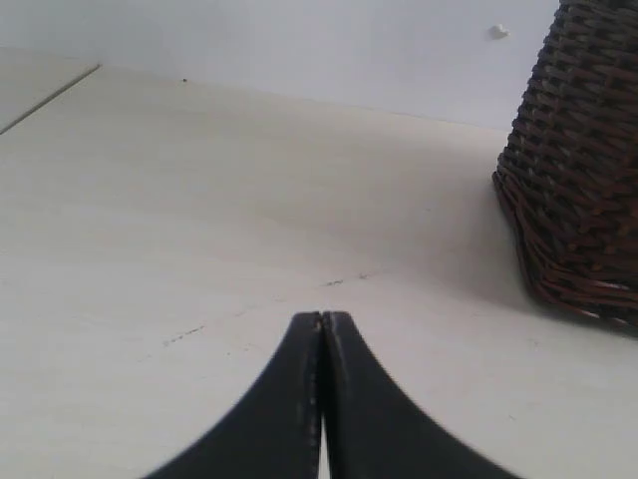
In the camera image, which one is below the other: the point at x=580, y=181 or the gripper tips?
The gripper tips
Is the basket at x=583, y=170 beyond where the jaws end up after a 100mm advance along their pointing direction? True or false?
True
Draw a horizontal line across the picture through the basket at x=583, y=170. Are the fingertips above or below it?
Below
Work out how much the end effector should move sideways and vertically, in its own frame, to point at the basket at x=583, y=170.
19.4cm to the right, 2.4cm down
